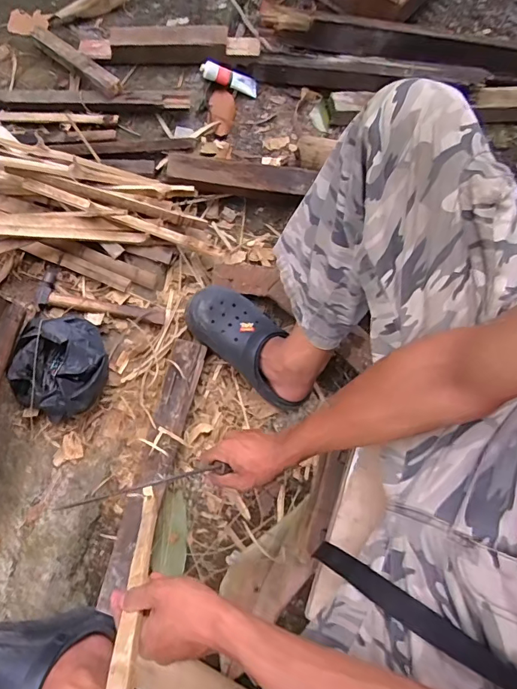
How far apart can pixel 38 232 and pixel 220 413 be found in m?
0.46

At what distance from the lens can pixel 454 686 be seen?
1.299 ft

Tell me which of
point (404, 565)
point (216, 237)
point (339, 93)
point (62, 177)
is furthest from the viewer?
point (339, 93)

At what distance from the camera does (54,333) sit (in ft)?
2.27

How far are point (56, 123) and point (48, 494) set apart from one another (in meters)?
0.74

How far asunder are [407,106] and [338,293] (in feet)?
0.76

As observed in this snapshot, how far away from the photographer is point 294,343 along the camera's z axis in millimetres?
733

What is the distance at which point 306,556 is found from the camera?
0.76 meters

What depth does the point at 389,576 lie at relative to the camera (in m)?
0.45

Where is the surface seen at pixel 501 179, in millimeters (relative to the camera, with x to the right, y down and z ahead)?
(219, -157, 449)

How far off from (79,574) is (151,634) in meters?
0.39

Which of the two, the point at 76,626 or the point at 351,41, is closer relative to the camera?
the point at 76,626

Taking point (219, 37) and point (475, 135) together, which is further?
point (219, 37)

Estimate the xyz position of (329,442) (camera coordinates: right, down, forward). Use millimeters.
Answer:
(72, 111, 528)

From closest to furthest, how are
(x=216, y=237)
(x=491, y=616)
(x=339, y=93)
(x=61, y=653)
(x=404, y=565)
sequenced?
(x=491, y=616), (x=404, y=565), (x=61, y=653), (x=216, y=237), (x=339, y=93)

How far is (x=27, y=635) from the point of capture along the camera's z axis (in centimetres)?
60.1

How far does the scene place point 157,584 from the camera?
42.9 cm

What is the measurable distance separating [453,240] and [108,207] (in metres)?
0.58

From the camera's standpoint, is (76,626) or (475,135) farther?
(76,626)

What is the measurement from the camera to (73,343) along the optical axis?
680 mm

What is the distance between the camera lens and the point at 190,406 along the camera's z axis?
80.1cm

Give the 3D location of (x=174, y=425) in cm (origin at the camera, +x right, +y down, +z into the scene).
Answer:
(-15.7, 14.3, 75.7)

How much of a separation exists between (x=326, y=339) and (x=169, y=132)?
574mm
